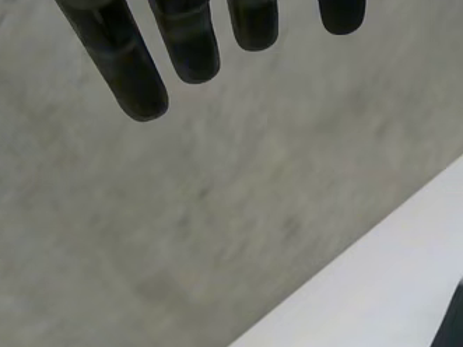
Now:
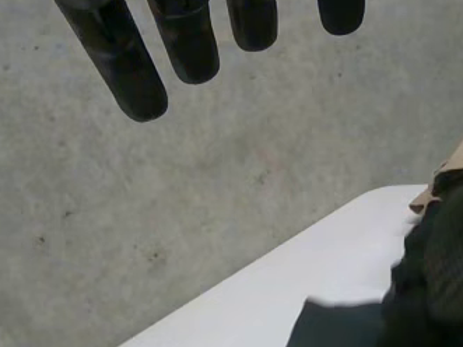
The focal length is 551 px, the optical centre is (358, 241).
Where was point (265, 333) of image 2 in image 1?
[406, 285]
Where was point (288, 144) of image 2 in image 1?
[404, 92]
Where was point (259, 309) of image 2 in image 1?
[397, 263]
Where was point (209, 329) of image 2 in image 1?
[350, 288]
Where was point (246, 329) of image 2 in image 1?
[387, 283]
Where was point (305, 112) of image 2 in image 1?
[417, 55]
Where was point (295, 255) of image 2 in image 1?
[427, 205]
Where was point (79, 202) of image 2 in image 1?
[211, 180]
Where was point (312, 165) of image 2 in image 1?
[432, 110]
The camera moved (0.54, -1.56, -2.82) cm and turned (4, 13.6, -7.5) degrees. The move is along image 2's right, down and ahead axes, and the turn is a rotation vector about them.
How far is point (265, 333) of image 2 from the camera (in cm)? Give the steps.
In image 1: (406, 285)
Lens distortion: small
Without the rotation = (406, 285) rotated by (-4, -13.6, 7.5) degrees = (266, 322)
Parallax in y = 322 - 333 = -11 px
Pixels from centre = 322 - 241 = 81 px
Depth = (focal length * move down - pixels from centre * move ahead) / parallax = (551 * (-1.56) - 81 * (-2.82)) / (-11) = (-859.56 - (-228.42)) / (-11) = -631.14 / (-11) = 57.4 cm
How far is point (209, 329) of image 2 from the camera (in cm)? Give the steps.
In image 1: (350, 288)
Lens distortion: small
Without the rotation = (350, 288) rotated by (-4, -13.6, 7.5) degrees = (207, 319)
Parallax in y = 319 - 329 = -10 px
Pixels from centre = 319 - 241 = 78 px
Depth = (focal length * move down - pixels from centre * move ahead) / parallax = (551 * (-1.56) - 78 * (-2.82)) / (-10) = (-859.56 - (-219.96)) / (-10) = -639.6 / (-10) = 64.0 cm
